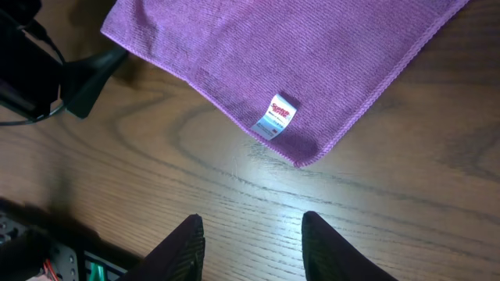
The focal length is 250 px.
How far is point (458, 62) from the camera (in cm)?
15.1
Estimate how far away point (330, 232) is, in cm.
7.5
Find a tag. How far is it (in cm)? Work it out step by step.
Position in the image: (269, 126)
Edges: (262, 136), (287, 102)
Apparent span = sqrt((287 - 262)**2 + (136 - 102)**2) = 42 px
Actual span ~ 3.3 cm
Distance = focal length * actual span / apparent span = 250 * 3.3 / 42 = 19.6 cm
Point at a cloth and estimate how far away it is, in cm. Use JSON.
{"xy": [320, 51], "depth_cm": 18.5}
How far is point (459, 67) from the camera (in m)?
0.15
